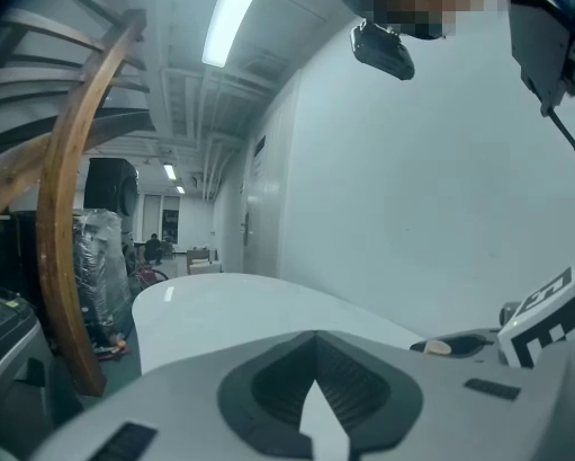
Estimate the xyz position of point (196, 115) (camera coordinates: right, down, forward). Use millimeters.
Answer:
(-1261, -1560, 2017)

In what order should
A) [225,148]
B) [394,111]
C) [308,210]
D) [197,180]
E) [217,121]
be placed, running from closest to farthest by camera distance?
[394,111], [308,210], [217,121], [225,148], [197,180]

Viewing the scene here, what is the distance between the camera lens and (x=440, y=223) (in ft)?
0.938

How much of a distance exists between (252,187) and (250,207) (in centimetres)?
20.3

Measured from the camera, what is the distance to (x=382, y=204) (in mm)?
433

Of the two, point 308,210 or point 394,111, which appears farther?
point 308,210

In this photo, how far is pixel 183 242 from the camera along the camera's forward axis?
358.8 cm

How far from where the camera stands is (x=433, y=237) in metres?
0.297

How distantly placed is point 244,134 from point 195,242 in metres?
2.570

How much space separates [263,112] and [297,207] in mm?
1547

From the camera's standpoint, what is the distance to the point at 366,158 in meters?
0.497

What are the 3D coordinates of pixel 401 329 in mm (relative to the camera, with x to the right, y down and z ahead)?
(274, 241, 315)

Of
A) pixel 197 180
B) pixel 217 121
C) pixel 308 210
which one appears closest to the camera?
pixel 308 210

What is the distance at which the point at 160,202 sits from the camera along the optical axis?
3479mm

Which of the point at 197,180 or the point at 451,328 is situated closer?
the point at 451,328

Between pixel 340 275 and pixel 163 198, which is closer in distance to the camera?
pixel 340 275

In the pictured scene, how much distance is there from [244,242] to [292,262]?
3.510 ft

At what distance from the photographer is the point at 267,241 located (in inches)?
48.30

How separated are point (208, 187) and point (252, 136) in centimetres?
199.8

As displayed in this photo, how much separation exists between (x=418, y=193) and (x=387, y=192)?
89mm

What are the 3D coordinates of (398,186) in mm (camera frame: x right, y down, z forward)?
(290, -124, 389)

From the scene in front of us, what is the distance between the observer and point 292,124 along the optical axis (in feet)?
3.409

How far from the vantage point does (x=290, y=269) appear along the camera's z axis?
0.882 meters
